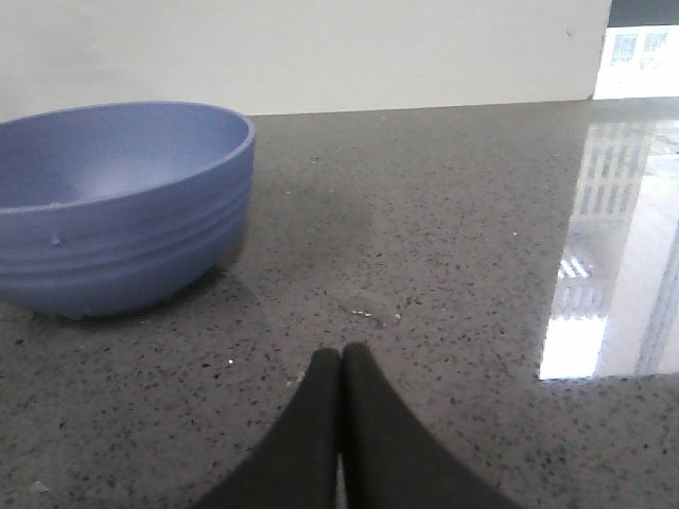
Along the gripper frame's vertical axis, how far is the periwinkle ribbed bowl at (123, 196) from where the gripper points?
23 millimeters up.
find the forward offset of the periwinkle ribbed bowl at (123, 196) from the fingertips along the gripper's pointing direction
About 76 millimeters.
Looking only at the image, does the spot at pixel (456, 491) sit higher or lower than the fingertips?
Lower.
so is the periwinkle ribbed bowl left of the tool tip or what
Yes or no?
Yes.
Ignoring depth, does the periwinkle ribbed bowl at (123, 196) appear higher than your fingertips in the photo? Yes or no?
Yes.
